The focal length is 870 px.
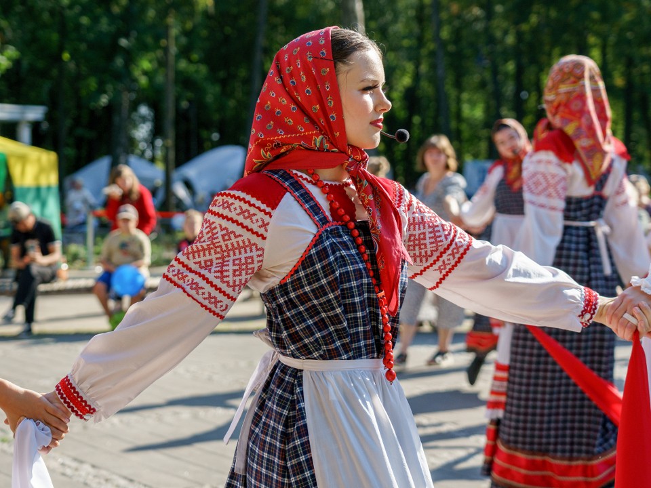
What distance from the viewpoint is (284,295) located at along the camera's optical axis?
237 centimetres

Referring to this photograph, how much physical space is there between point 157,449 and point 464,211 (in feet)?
9.29

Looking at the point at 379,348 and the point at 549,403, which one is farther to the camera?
the point at 549,403

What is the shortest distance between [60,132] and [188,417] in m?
22.7

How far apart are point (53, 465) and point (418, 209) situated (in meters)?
3.25

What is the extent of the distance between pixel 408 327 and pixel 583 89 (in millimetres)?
3600

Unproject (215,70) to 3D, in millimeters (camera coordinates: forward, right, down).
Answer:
(37031, -4644, -7375)

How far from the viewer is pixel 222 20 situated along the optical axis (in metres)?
36.2

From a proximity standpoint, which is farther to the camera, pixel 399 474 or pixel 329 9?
pixel 329 9

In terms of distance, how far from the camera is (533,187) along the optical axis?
4.34 meters

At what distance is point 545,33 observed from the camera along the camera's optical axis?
29422mm

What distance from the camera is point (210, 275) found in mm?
2285

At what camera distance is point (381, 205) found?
8.24ft

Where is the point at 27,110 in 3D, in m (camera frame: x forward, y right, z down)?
(18.59, -6.35, -2.85)

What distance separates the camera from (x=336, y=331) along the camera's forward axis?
2.36 m

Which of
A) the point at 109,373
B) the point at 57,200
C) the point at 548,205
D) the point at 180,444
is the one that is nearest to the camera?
the point at 109,373

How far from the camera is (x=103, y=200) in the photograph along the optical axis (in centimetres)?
2816

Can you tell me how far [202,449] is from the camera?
5.26m

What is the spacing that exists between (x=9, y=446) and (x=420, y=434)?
254 cm

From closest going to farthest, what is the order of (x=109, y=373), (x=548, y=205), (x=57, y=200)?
(x=109, y=373) < (x=548, y=205) < (x=57, y=200)

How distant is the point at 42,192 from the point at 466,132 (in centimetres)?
3005

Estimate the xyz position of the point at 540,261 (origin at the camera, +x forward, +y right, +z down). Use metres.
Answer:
(4.26, 1.05, 0.09)

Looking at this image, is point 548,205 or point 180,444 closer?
point 548,205
